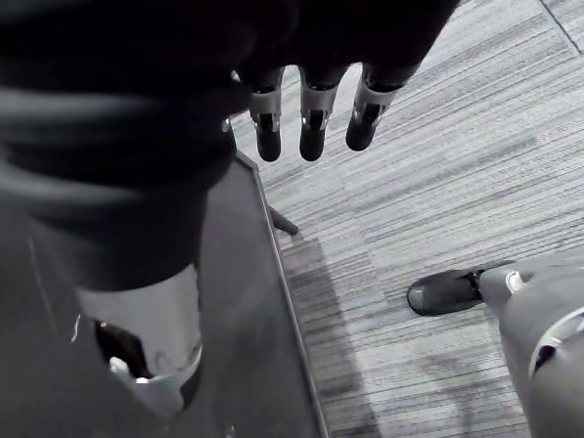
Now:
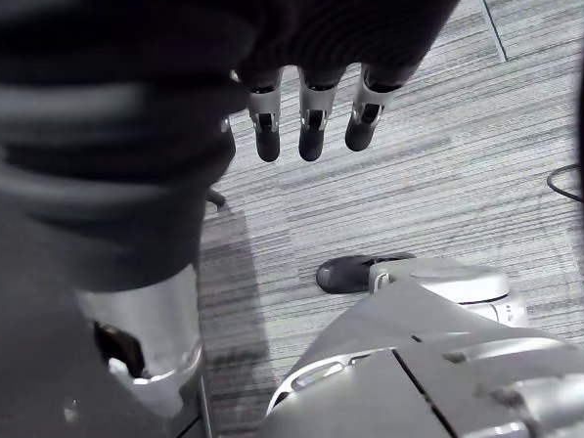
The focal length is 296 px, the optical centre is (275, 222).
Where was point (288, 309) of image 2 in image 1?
[379, 336]
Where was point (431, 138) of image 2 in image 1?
[513, 140]
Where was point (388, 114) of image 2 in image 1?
[460, 124]
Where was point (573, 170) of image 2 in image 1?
out of view
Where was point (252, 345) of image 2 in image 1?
[345, 378]
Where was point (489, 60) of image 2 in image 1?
[561, 56]
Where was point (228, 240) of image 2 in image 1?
[305, 268]
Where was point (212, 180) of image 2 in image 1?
on the gripper
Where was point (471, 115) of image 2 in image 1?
[554, 112]
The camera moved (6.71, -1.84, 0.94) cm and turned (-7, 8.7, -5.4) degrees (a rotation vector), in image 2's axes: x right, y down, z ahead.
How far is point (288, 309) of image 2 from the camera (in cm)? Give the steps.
In image 1: (379, 336)
Lens distortion: small
Without the rotation = (379, 336) rotated by (7, -8.7, 5.4) degrees = (319, 299)
Disparity in x = 319 - 288 = 31 px
Pixels from centre = 319 - 275 = 44 px
Depth = (focal length * move right - pixels from centre * move ahead) / disparity = (296 * 6.71 - 44 * 0.94) / 31 = (1986.16 - 41.36) / 31 = 1944.8 / 31 = 62.7 cm
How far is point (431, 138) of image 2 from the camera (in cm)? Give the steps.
In image 1: (513, 140)
Lens distortion: small
Without the rotation = (513, 140) rotated by (7, -8.7, 5.4) degrees = (461, 130)
Disparity in x = 461 - 431 = 30 px
Pixels from centre = 461 - 275 = 186 px
Depth = (focal length * move right - pixels from centre * move ahead) / disparity = (296 * 6.71 - 186 * 0.94) / 30 = (1986.16 - 174.84) / 30 = 1811.32 / 30 = 60.4 cm
